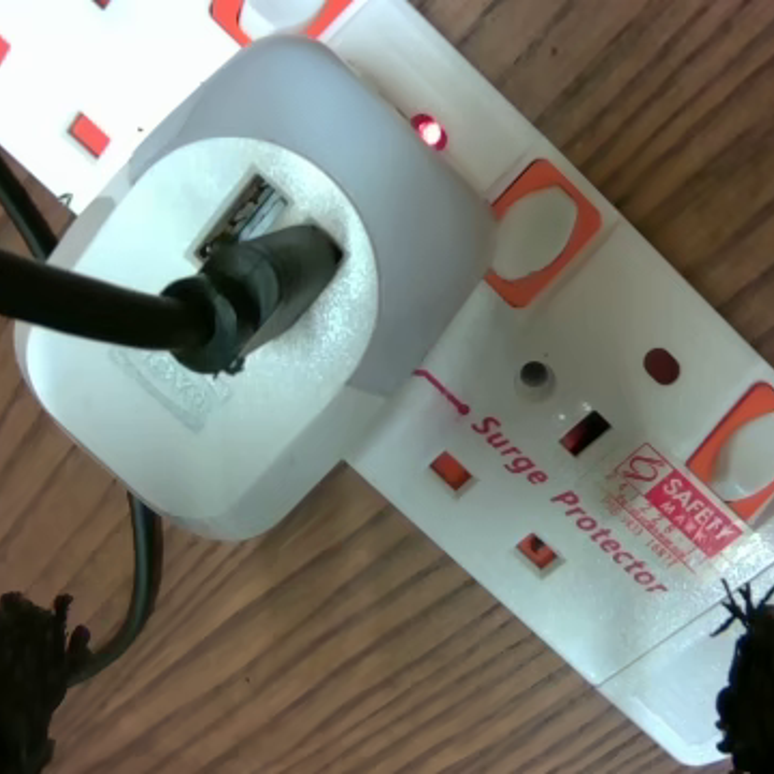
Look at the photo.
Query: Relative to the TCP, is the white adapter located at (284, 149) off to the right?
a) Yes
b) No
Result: b
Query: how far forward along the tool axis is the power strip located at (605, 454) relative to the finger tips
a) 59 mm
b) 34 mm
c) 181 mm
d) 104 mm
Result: b
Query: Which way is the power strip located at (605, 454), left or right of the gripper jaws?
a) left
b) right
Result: b
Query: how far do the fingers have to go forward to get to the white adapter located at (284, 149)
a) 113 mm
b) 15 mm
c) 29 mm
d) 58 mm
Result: b
